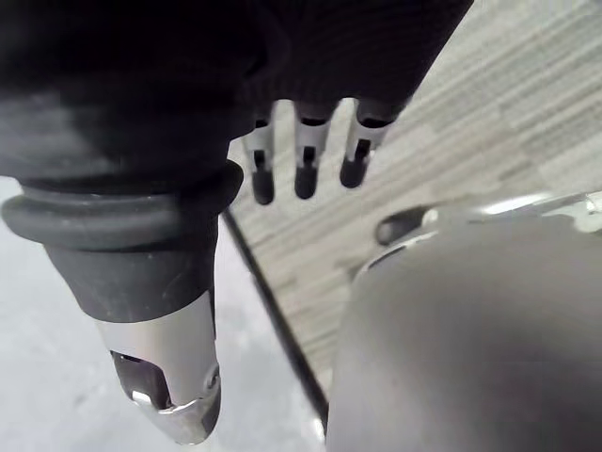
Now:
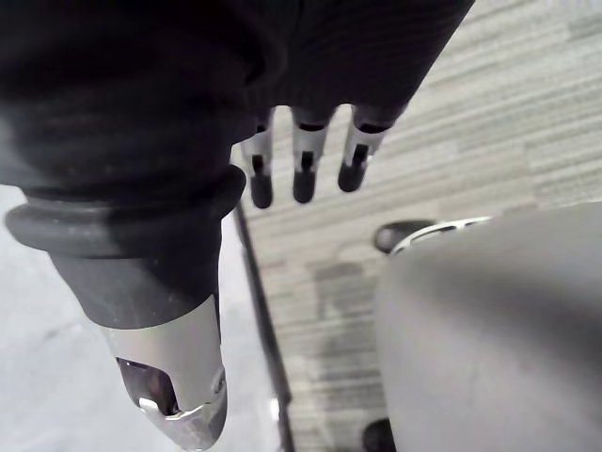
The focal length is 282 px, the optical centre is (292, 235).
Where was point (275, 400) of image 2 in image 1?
[317, 420]
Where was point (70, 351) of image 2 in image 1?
[95, 411]
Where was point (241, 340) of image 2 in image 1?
[269, 366]
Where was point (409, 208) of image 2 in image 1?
[402, 198]
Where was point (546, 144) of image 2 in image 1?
[522, 100]
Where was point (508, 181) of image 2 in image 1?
[493, 146]
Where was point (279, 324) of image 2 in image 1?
[305, 341]
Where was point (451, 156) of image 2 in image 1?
[430, 137]
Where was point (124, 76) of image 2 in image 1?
on the gripper
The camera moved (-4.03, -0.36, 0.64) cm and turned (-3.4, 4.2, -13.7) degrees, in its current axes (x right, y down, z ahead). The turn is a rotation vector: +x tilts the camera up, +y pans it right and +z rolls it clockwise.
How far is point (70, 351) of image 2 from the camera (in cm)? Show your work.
In image 1: (95, 411)
Lens distortion: small
Without the rotation = (95, 411) rotated by (3.4, -4.2, 13.7) degrees = (33, 344)
Parallax in x = 33 - 70 = -37 px
Pixels from centre = 33 - 292 = -259 px
Depth = (focal length * move right - pixels from centre * move ahead) / parallax = (282 * (-4.03) - (-259) * 0.64) / (-37) = (-1136.46 - (-165.76)) / (-37) = -970.7 / (-37) = 26.2 cm
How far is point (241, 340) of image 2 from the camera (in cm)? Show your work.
In image 1: (269, 366)
Lens distortion: small
Without the rotation = (269, 366) rotated by (3.4, -4.2, 13.7) degrees = (221, 336)
Parallax in x = 221 - 241 = -20 px
Pixels from centre = 221 - 292 = -71 px
Depth = (focal length * move right - pixels from centre * move ahead) / parallax = (282 * (-4.03) - (-71) * 0.64) / (-20) = (-1136.46 - (-45.44)) / (-20) = -1091.02 / (-20) = 54.6 cm
